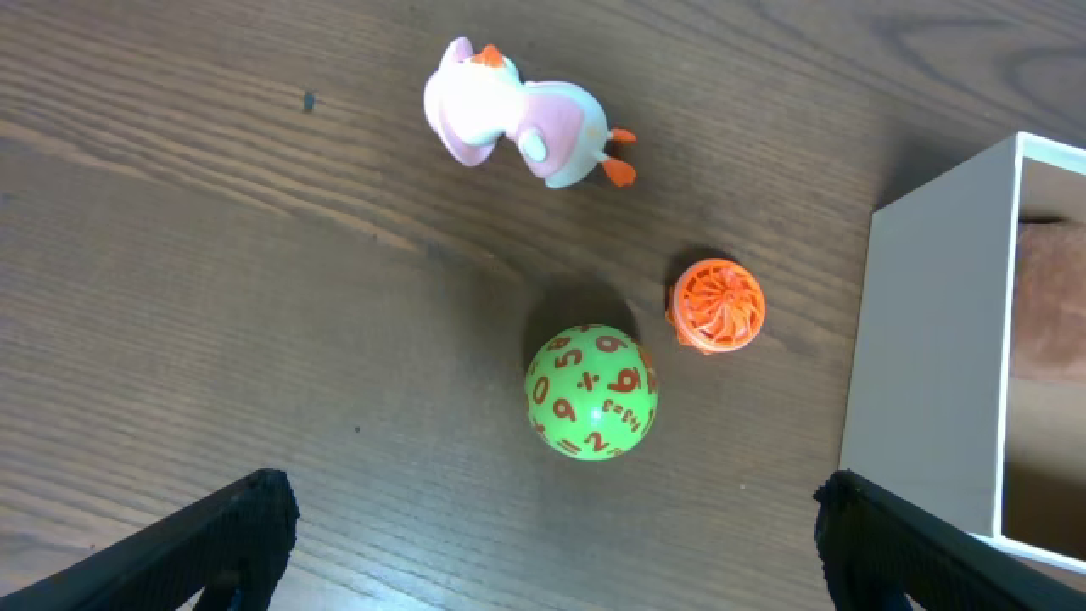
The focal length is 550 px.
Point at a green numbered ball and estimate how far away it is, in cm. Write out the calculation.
Location: (589, 384)
Opposite edges: (583, 327), (600, 458)
Apparent size = sqrt((600 - 583)^2 + (458 - 327)^2) = 132 px
True size: about 6.1 cm
Depth = focal length * true size / apparent size = 550 * 6.1 / 132 = 25.4 cm
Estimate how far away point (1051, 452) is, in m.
0.327
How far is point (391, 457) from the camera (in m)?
0.291
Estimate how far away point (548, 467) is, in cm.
29.9
